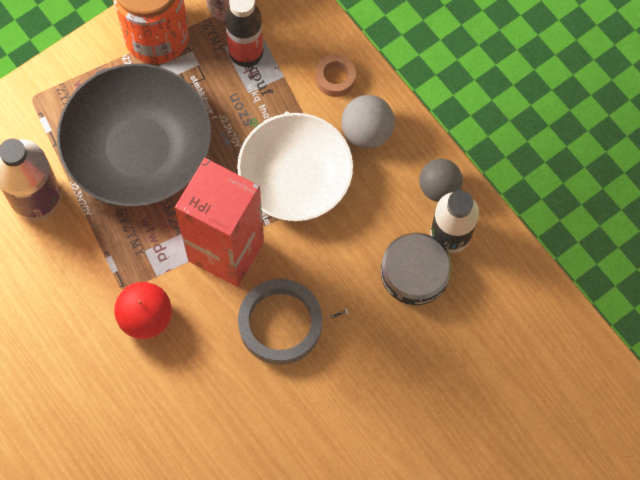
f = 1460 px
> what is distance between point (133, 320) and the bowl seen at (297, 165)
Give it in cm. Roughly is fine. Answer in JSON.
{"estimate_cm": 29}
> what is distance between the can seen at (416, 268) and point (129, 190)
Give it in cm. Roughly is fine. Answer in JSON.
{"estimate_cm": 37}
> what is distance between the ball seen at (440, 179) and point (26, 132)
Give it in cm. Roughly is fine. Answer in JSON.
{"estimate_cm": 53}
